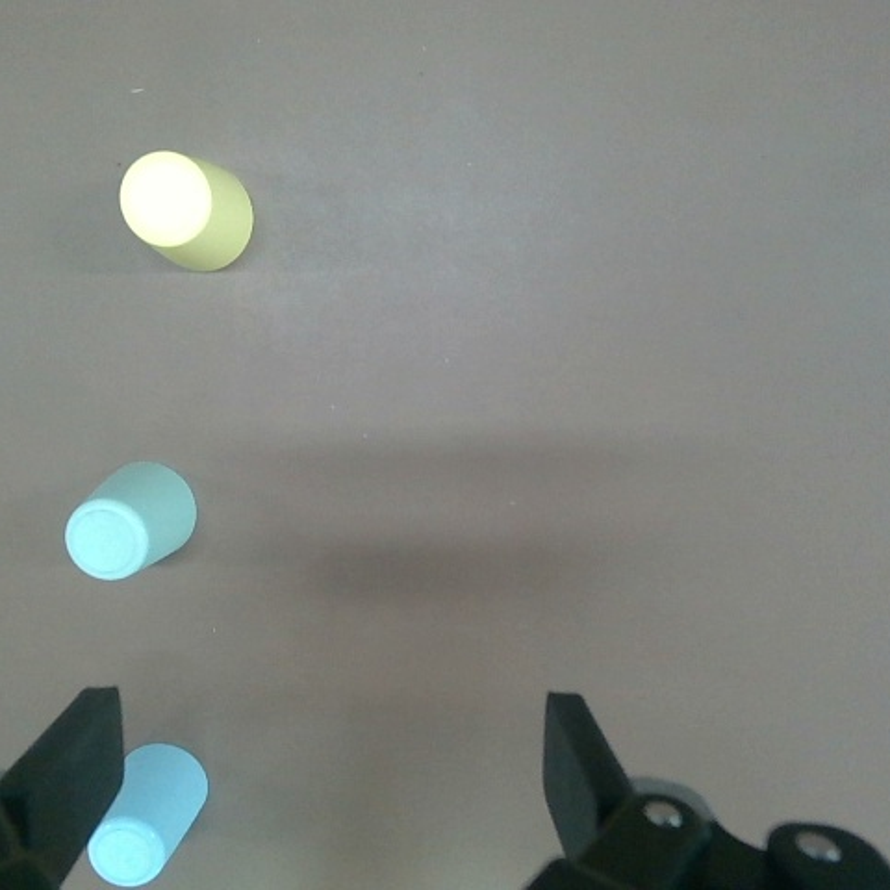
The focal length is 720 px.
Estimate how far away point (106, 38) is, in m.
0.496
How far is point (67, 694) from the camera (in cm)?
58.4
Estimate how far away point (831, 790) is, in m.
0.587
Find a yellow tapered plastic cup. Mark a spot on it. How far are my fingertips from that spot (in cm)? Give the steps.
Where the fingertips would meet: at (341, 709), depth ≈ 16.4 cm
Yellow tapered plastic cup: at (184, 204), depth ≈ 43.4 cm
Forward = object depth − fingertip depth = 43.4 − 16.4 = 27.0 cm
Right of the fingertips ≈ -11.3 cm
Down from the fingertips ≈ -20.7 cm
Total distance = √(forward² + right² + down²) = √(27.0² + (-11.3)² + (-20.7)²) = 35.8 cm
